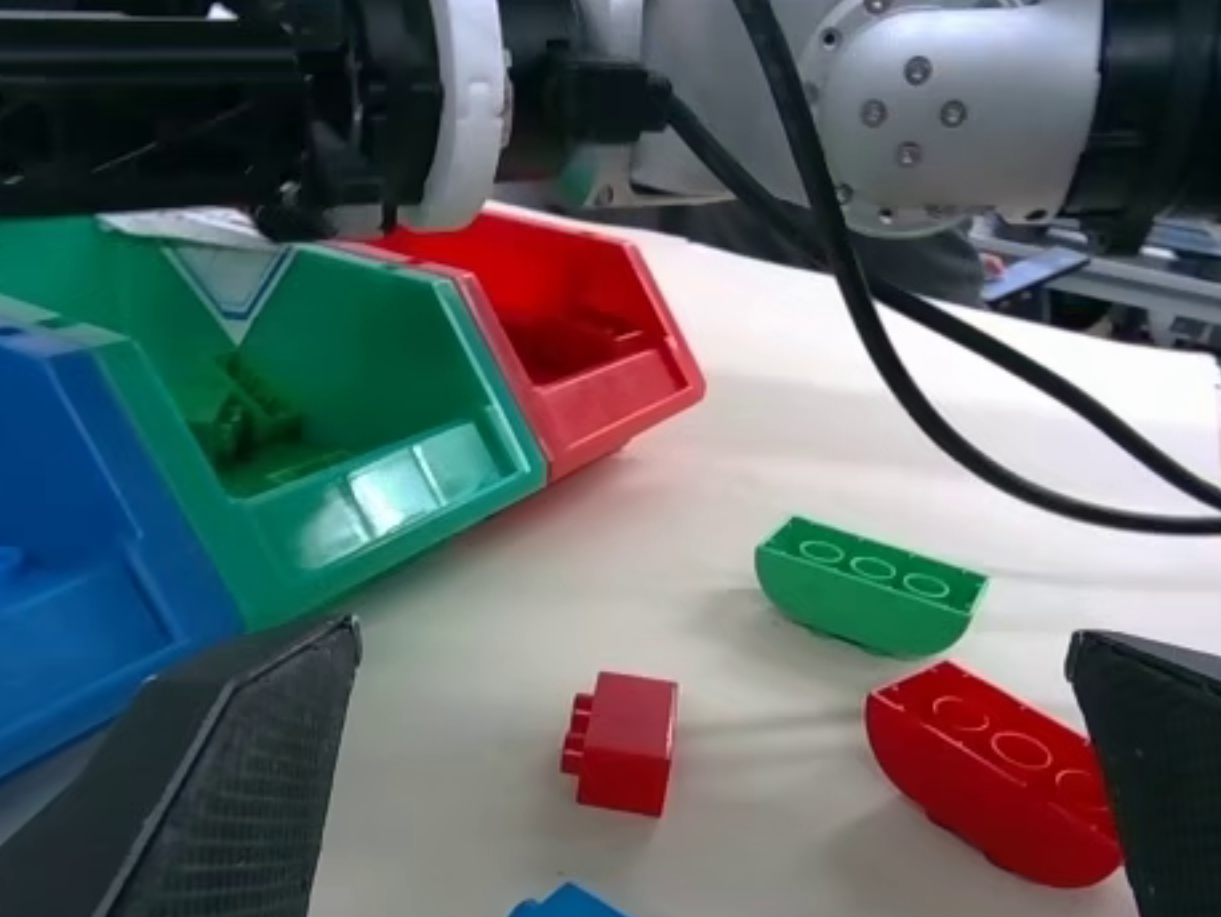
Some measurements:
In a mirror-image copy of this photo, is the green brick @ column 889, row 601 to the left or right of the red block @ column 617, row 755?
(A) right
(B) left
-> B
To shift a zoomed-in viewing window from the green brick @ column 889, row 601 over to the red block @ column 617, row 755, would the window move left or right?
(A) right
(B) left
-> B
